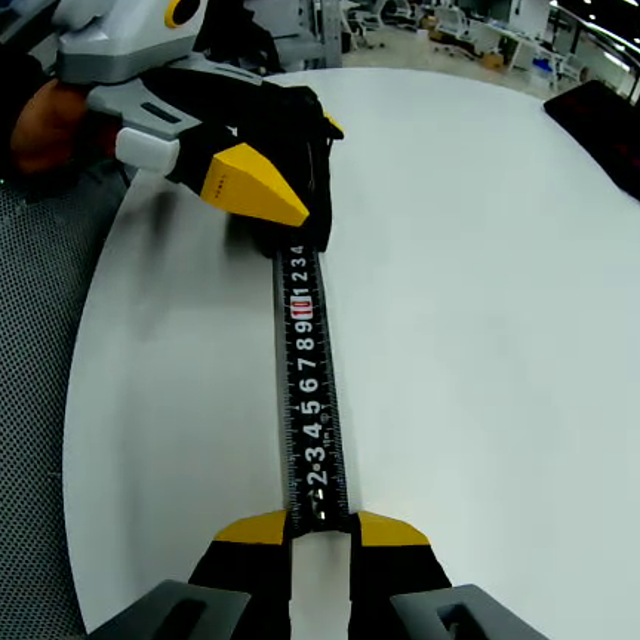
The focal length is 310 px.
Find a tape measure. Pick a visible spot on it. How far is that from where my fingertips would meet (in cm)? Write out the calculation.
Where the fingertips would meet: pixel (329, 499), depth ~ 12.5 cm
Tape measure: pixel (316, 491), depth ~ 11.0 cm
Ahead = object depth - fingertip depth = 11.0 - 12.5 = -1.5 cm
Right of the fingertips ~ -0.5 cm
Down from the fingertips ~ -1.1 cm
Straight-line distance = sqrt(ahead**2 + right**2 + down**2) = sqrt((-1.5)**2 + (-0.5)**2 + (-1.1)**2) = 1.9 cm
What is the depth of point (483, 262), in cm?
16.9
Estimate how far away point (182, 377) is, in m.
0.153
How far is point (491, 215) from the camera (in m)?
0.184
